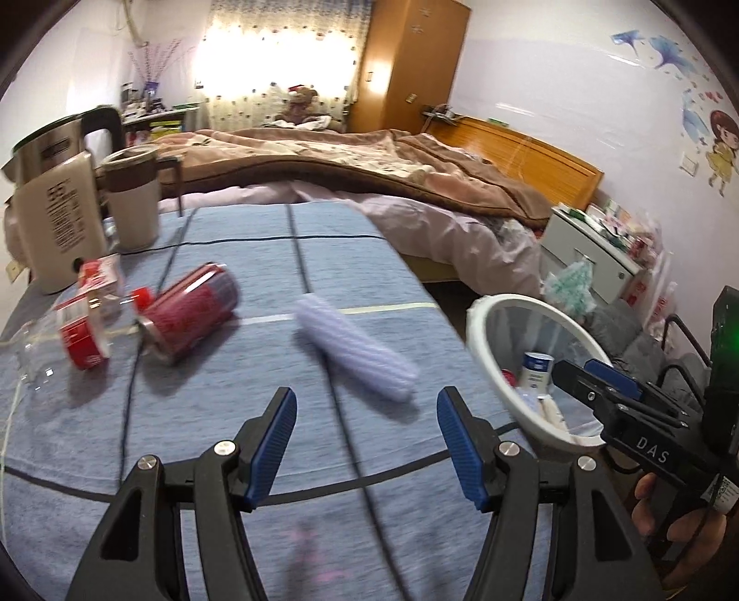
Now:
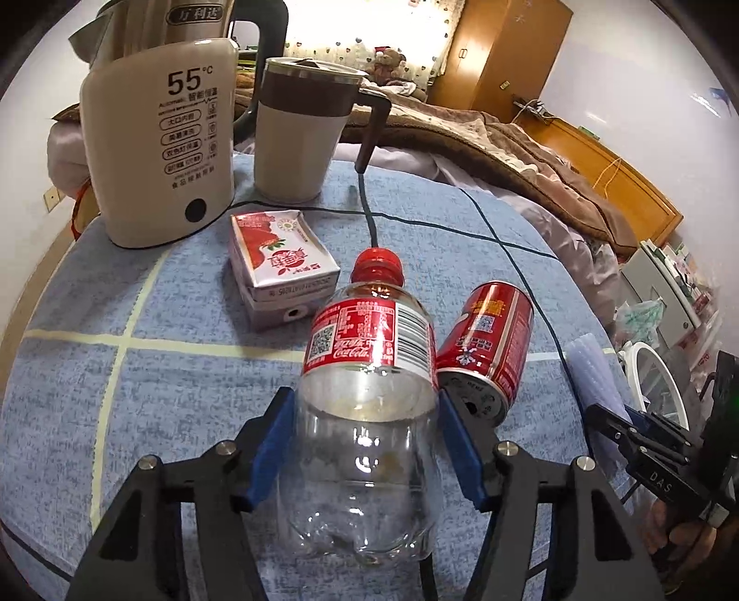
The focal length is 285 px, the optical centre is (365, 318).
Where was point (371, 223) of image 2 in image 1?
[174, 252]
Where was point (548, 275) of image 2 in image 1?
[344, 252]
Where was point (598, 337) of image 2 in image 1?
[399, 295]
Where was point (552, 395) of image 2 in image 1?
[278, 347]
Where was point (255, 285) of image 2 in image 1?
[77, 295]
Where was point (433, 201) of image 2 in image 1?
[241, 222]
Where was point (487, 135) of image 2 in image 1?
[394, 150]
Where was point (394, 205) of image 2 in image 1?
[203, 233]
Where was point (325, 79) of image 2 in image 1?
[131, 164]
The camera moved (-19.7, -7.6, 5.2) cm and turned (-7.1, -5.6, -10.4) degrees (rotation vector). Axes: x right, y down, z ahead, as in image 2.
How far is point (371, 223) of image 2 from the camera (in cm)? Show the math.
In image 1: (174, 252)
Lens distortion: too large to triangulate
Depth by eye ≈ 25.3 cm
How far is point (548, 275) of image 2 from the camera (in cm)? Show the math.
In image 1: (344, 252)
Lens distortion: too large to triangulate
Depth by eye ≈ 29.4 cm
